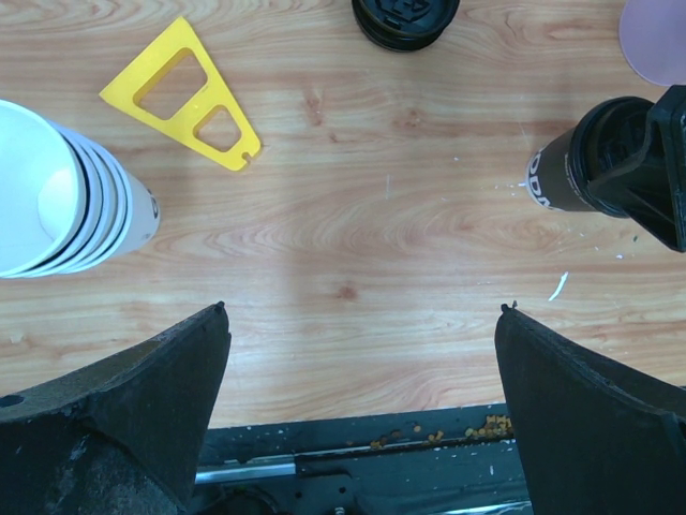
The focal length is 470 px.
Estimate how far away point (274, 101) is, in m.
0.414
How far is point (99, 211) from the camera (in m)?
0.256
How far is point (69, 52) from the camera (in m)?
0.389
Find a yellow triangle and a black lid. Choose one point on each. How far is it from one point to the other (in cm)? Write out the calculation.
Yellow triangle: at (176, 43), depth ≈ 38.7 cm
Black lid: at (403, 24), depth ≈ 38.8 cm
Offset in the image plane ≈ 19.2 cm
Depth offset = 38.8 − 38.7 = 0.1 cm
Straight-line distance = √(offset in the image plane² + depth offset²) = √(19.2² + 0.1²) = 19.2 cm
